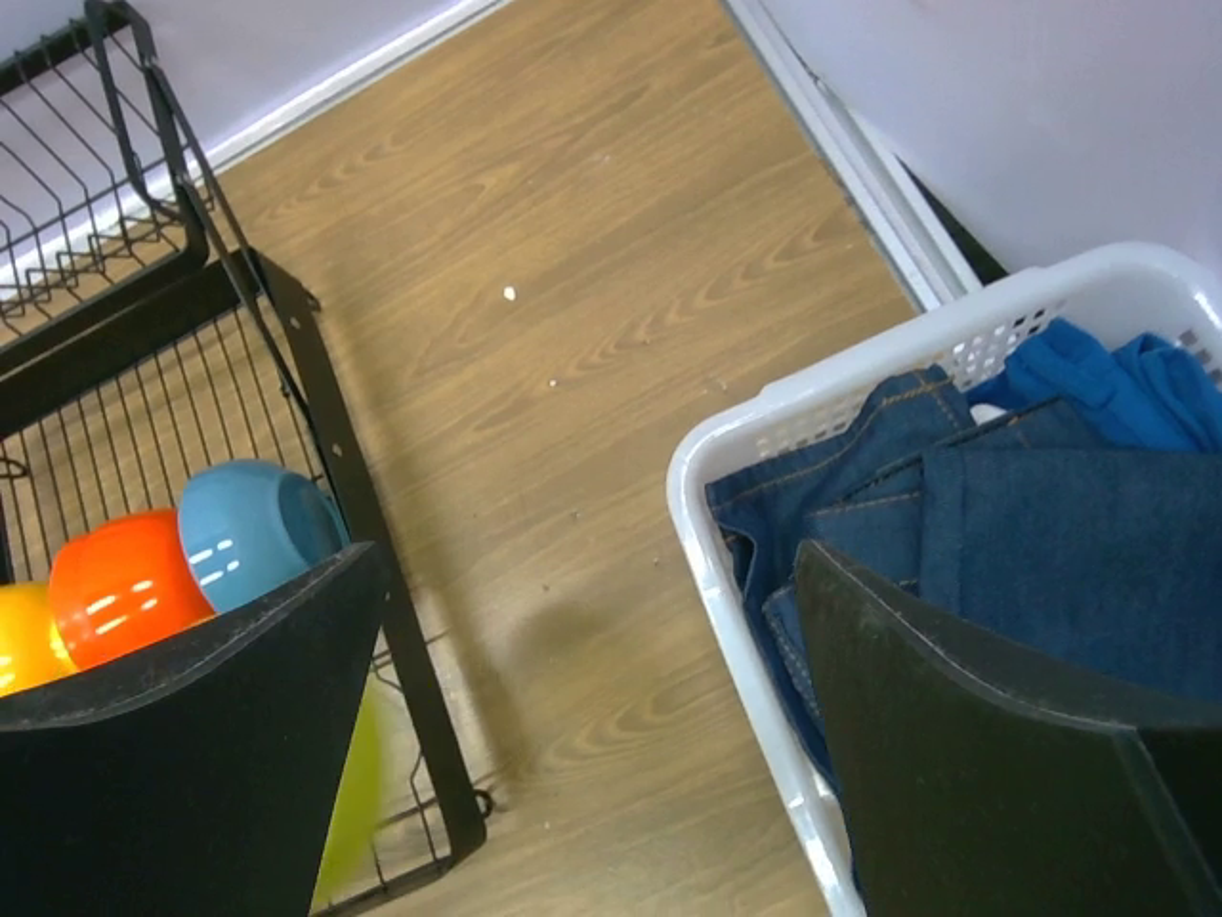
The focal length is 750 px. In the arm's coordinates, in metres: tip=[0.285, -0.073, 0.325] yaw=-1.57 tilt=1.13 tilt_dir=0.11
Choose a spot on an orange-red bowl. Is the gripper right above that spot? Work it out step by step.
Orange-red bowl: pixel (125, 593)
Where the gripper would land: (706, 609)
Error right in the picture ≈ -0.317 m
Error up in the picture ≈ 0.015 m
Picture right, in the arm's axes = (cos(yaw), sin(yaw)) = (cos(-1.57), sin(-1.57)) = (0.001, -1.000)
Picture up, in the arm's axes = (-sin(yaw), cos(yaw)) = (1.000, 0.001)
Move = error right · picture right + error up · picture up = -0.317 · (0.001, -1.000) + 0.015 · (1.000, 0.001) = (0.015, 0.317) m
New position = tip + move = (0.285, -0.073) + (0.015, 0.317) = (0.300, 0.244) m
Length of the move = √(0.015² + 0.317²) = 0.317 m
Lined up (within 0.02 m)? 0.317 ≥ 0.02, so no
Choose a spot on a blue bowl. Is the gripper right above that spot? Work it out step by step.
Blue bowl: pixel (256, 524)
Where the gripper would land: (706, 609)
Error right in the picture ≈ -0.240 m
Error up in the picture ≈ 0.050 m
Picture right, in the arm's axes = (cos(yaw), sin(yaw)) = (cos(-1.57), sin(-1.57)) = (0.001, -1.000)
Picture up, in the arm's axes = (-sin(yaw), cos(yaw)) = (1.000, 0.001)
Move = error right · picture right + error up · picture up = -0.240 · (0.001, -1.000) + 0.050 · (1.000, 0.001) = (0.050, 0.240) m
New position = tip + move = (0.285, -0.073) + (0.050, 0.240) = (0.335, 0.167) m
Length of the move = √(0.050² + 0.240²) = 0.245 m
Lined up (within 0.02 m)? 0.245 ≥ 0.02, so no
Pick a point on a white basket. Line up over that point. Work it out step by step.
White basket: pixel (1121, 291)
Where the gripper would land: (706, 609)
Error right in the picture ≈ 0.198 m
Error up in the picture ≈ 0.140 m
Picture right, in the arm's axes = (cos(yaw), sin(yaw)) = (cos(-1.57), sin(-1.57)) = (0.001, -1.000)
Picture up, in the arm's axes = (-sin(yaw), cos(yaw)) = (1.000, 0.001)
Move = error right · picture right + error up · picture up = 0.198 · (0.001, -1.000) + 0.140 · (1.000, 0.001) = (0.140, -0.198) m
New position = tip + move = (0.285, -0.073) + (0.140, -0.198) = (0.425, -0.271) m
Length of the move = √(0.140² + (-0.198)²) = 0.242 m
Already lined up (within 0.02 m)? 0.242 ≥ 0.02, so no
